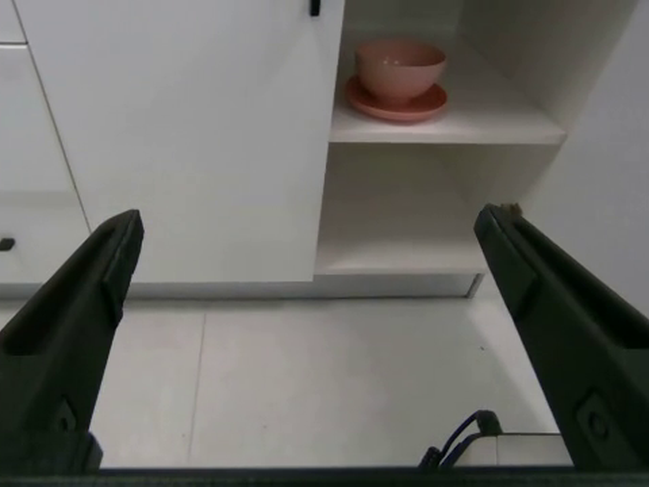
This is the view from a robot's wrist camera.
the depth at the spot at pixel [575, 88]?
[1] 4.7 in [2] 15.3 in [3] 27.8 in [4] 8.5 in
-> [3] 27.8 in
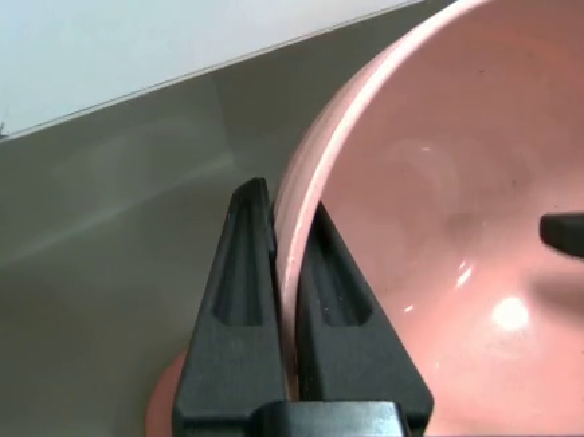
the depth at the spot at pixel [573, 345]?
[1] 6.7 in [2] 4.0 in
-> [1] 6.7 in
